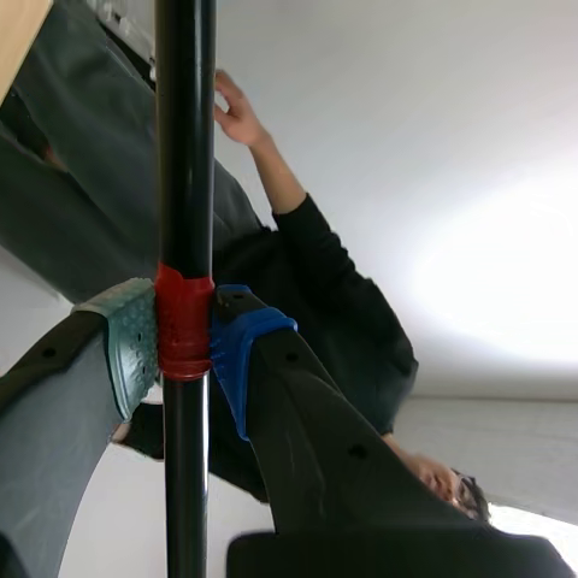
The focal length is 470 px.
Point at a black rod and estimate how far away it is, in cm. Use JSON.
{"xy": [183, 145], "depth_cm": 10.5}
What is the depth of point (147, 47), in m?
1.556
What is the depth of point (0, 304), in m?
2.269
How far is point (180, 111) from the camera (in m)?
0.103
